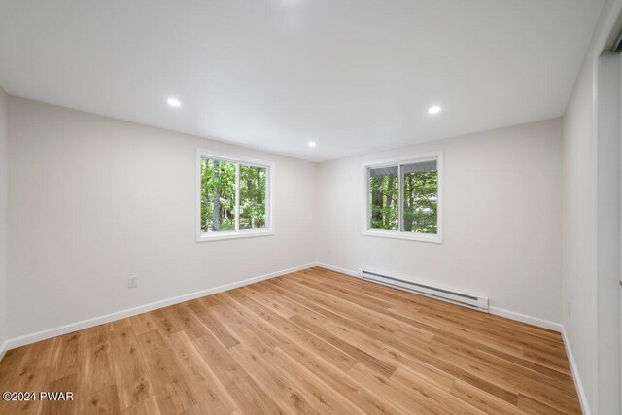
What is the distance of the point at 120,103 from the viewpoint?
2.31 m

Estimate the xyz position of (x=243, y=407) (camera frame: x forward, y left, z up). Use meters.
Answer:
(1.51, 0.45, -1.33)

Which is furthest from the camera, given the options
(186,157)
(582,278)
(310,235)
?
(310,235)

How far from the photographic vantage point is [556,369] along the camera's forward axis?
1.86m

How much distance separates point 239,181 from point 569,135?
4.11 metres

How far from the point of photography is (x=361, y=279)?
4215 millimetres

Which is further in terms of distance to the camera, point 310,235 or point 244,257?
point 310,235

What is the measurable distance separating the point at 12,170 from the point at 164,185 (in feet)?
4.11

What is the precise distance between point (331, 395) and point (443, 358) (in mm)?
1101

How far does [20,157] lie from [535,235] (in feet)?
17.9

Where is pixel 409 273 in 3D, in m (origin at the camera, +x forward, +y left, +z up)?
(3.64, -1.59, -1.06)

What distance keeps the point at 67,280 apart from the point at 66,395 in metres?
1.28

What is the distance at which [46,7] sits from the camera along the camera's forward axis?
119 cm

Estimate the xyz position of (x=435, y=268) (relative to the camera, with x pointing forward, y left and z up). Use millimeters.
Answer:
(3363, -1857, -910)

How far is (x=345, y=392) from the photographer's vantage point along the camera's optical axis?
1.63 m

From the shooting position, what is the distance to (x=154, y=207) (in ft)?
9.75

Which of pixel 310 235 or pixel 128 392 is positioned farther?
pixel 310 235

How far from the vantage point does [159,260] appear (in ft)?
9.86

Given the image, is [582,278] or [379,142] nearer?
[582,278]

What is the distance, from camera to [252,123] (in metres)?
2.84

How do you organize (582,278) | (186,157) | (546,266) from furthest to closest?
(186,157) > (546,266) > (582,278)

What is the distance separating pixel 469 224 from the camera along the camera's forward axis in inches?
122

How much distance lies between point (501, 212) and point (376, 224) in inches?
72.8
